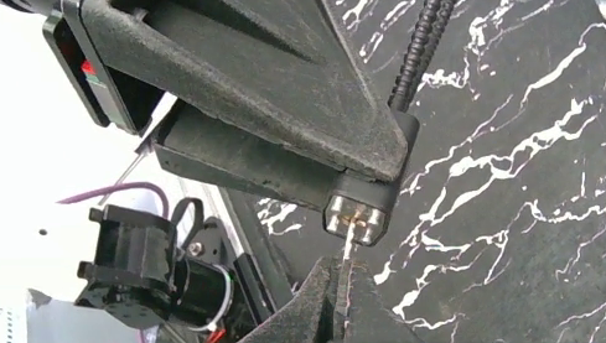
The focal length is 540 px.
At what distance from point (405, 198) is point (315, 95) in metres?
0.313

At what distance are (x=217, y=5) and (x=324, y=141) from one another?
0.143ft

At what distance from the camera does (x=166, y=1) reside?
14.4 cm

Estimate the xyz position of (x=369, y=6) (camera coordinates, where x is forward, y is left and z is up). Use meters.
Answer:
(0.582, -0.073, 0.176)

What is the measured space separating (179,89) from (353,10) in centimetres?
49.2

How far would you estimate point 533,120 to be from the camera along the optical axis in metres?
0.391

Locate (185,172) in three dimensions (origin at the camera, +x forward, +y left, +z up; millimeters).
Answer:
(192, 40, -1)

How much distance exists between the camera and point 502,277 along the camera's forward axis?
1.162 ft

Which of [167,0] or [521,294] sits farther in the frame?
[521,294]

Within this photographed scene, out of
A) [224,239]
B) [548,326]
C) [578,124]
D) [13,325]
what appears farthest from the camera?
[13,325]

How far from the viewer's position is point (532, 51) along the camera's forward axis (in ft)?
1.370

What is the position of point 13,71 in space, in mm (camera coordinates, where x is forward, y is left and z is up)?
(662, 327, 113)

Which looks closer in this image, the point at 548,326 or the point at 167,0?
the point at 167,0

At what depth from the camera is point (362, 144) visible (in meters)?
0.136

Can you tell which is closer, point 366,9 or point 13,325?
point 366,9

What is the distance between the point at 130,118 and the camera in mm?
168

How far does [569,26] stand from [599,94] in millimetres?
71

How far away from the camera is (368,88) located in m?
0.143

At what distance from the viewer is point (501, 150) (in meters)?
0.399

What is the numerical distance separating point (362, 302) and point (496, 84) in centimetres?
36.8

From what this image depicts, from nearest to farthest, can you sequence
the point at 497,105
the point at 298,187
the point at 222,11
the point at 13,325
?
the point at 222,11, the point at 298,187, the point at 497,105, the point at 13,325

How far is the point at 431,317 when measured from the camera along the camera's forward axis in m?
0.377

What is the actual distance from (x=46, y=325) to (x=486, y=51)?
2.155 ft
